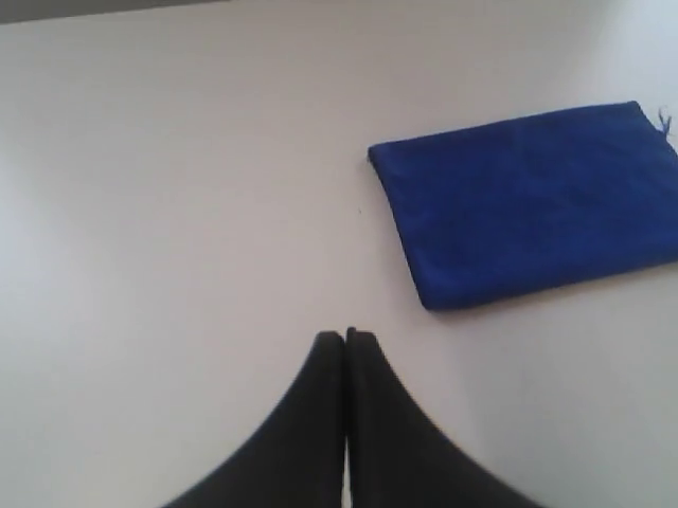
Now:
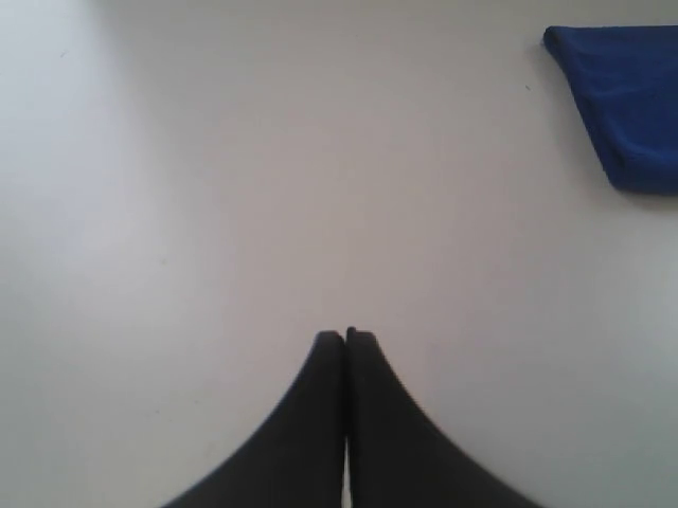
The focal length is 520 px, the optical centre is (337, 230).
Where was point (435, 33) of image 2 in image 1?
[284, 155]
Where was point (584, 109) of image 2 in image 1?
[400, 237]
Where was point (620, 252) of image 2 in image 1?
[428, 369]
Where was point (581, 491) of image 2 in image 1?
out of view
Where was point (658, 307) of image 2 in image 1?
[451, 413]
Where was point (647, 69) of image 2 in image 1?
[443, 189]
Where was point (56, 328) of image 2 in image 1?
out of view
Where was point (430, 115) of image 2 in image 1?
[289, 255]
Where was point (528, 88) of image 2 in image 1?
[360, 212]
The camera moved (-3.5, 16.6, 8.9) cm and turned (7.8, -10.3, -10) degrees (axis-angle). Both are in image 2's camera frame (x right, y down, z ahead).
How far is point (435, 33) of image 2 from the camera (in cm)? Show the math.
In image 1: (284, 155)
Lens distortion: small
With the camera's turn undone = (284, 155) rotated by (-7.8, 10.3, 10) degrees = (385, 226)
Parallax in y = 226 − 33 = 193 px
Pixels from centre = 226 − 230 = -4 px
Depth = (focal length × move down − pixels from centre × move ahead) ÷ parallax = (520 × 16.6 − (-4) × 8.9) ÷ 193 = (8632 − (-35.6)) ÷ 193 = 8667.6 ÷ 193 = 44.9 cm
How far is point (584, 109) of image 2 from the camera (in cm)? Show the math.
In image 1: (400, 237)
Lens distortion: small
With the camera's turn undone = (400, 237) rotated by (-7.8, 10.3, 10) degrees = (490, 330)
Parallax in y = 330 − 109 = 221 px
Pixels from centre = 330 − 230 = 100 px
Depth = (focal length × move down − pixels from centre × move ahead) ÷ parallax = (520 × 16.6 − 100 × 8.9) ÷ 221 = (8632 − 890) ÷ 221 = 7742 ÷ 221 = 35.0 cm
